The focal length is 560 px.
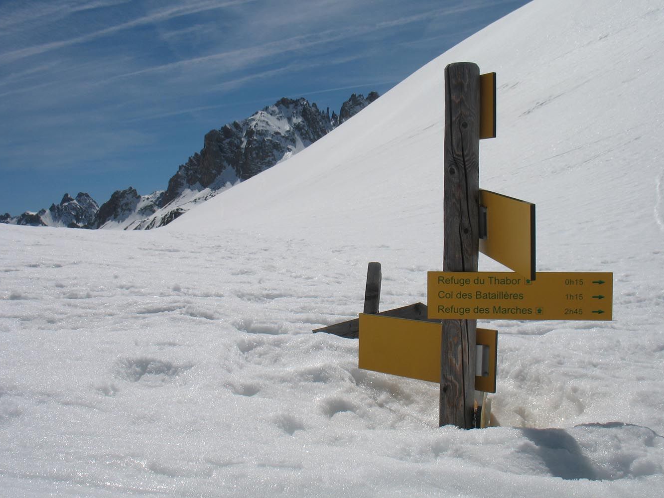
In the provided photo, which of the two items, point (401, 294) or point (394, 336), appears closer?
point (394, 336)

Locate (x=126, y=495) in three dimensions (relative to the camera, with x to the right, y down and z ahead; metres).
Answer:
(-0.83, 1.00, 2.29)

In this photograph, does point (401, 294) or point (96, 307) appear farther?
point (401, 294)

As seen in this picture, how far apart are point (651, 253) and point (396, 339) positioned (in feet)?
20.1

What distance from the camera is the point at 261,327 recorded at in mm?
5138

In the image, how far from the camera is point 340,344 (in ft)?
15.4

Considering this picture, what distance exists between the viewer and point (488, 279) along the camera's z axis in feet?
10.2

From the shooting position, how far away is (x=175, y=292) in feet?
20.9

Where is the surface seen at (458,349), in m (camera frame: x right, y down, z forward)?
(0.74, 0.59, 3.26)

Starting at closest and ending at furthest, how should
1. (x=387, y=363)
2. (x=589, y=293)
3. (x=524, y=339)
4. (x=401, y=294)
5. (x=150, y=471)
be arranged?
1. (x=150, y=471)
2. (x=589, y=293)
3. (x=387, y=363)
4. (x=524, y=339)
5. (x=401, y=294)

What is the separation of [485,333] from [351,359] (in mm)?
1328

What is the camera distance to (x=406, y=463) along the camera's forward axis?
265 cm

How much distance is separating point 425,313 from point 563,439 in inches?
92.0

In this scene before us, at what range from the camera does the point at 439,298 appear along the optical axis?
3.15 meters

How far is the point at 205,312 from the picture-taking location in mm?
5563

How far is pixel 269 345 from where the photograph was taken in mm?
4604

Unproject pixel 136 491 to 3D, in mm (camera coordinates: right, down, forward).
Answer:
(-809, 1004, 2337)

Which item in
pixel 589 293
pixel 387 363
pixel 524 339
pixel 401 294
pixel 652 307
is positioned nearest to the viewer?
pixel 589 293

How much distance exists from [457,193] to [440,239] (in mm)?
7949

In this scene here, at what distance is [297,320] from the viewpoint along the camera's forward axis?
557cm

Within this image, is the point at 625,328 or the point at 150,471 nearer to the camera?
the point at 150,471

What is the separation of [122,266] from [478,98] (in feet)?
19.6

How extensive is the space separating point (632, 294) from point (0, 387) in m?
6.08
